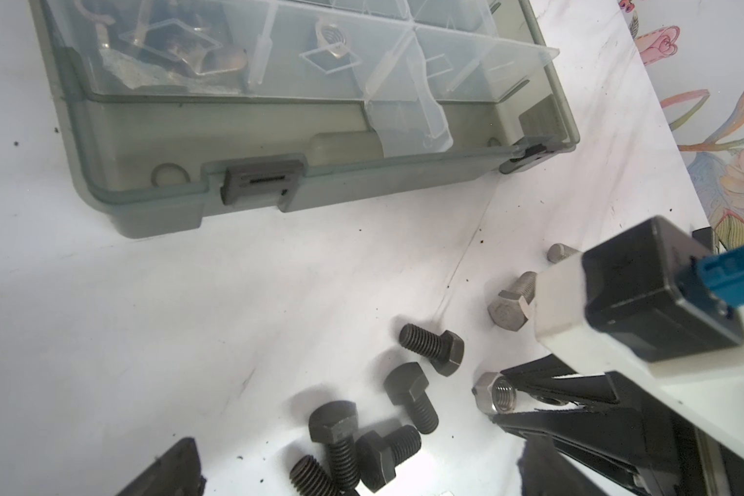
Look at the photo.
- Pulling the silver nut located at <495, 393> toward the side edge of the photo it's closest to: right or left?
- right
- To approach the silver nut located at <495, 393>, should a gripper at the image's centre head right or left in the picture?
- right
